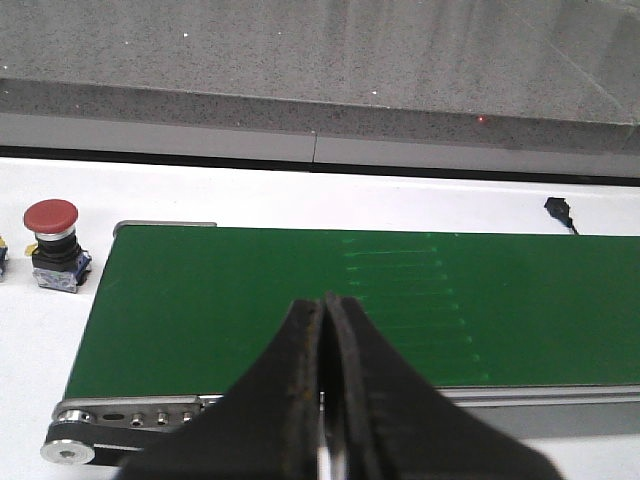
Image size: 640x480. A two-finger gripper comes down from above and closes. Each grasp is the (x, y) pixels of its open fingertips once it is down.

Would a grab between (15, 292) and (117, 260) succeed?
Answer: No

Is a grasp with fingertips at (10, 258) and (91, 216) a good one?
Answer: Yes

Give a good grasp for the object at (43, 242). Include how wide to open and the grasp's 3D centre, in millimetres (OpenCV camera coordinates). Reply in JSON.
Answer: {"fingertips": [[17, 250], [97, 229]], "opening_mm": 61, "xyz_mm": [-217, 18, 410]}

